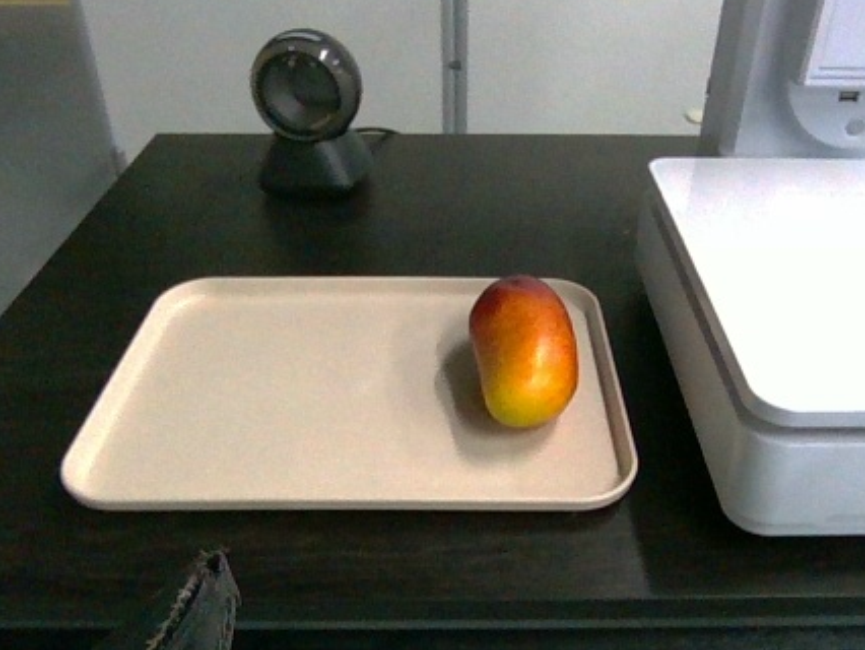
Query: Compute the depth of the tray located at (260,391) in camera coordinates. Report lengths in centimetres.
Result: 48.8 centimetres
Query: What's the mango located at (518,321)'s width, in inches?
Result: 2.3 inches
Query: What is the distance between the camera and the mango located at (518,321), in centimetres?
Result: 45.2 centimetres
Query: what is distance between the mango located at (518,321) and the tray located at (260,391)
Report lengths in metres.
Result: 0.162 metres
